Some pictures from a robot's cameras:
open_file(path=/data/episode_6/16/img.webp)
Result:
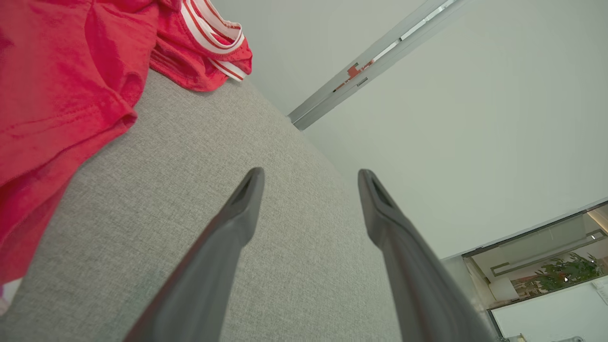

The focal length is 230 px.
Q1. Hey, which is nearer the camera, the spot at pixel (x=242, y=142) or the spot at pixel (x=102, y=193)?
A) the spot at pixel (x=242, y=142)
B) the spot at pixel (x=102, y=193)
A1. B

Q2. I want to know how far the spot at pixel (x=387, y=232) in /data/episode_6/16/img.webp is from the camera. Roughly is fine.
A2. 3 in

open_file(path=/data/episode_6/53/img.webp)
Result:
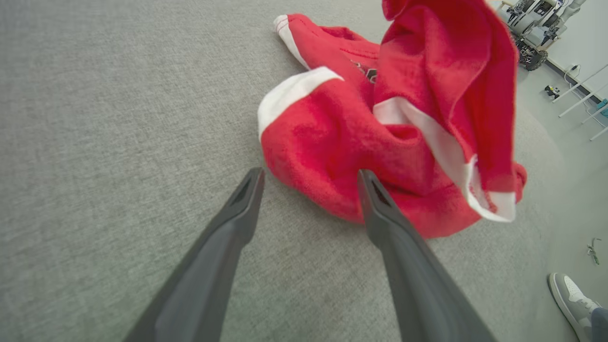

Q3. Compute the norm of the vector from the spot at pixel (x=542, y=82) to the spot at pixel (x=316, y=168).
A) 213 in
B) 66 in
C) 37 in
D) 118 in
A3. D

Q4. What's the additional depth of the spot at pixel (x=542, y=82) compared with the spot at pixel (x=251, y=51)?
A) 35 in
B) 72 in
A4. B

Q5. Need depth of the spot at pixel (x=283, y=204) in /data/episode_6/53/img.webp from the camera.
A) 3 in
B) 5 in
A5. B

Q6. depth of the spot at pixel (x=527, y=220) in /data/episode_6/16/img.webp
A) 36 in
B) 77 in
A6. A

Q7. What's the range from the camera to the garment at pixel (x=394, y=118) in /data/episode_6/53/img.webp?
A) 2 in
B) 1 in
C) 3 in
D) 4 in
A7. D

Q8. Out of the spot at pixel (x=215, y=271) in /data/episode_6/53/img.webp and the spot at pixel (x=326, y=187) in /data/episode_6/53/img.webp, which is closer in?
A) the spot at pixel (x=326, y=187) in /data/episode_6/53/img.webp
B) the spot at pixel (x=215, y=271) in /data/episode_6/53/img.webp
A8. B

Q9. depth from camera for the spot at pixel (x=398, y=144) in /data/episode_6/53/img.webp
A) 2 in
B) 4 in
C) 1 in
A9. B

